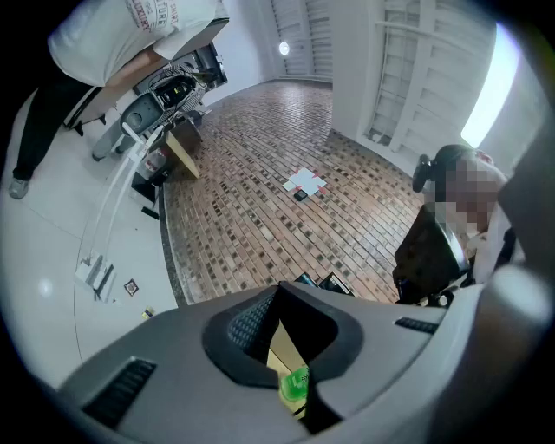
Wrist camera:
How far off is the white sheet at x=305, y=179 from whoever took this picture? 1.14 metres
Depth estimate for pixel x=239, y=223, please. 1.07 metres
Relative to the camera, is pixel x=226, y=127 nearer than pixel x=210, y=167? No
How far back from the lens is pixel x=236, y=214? 1.11 metres
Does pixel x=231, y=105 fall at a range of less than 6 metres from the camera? Yes
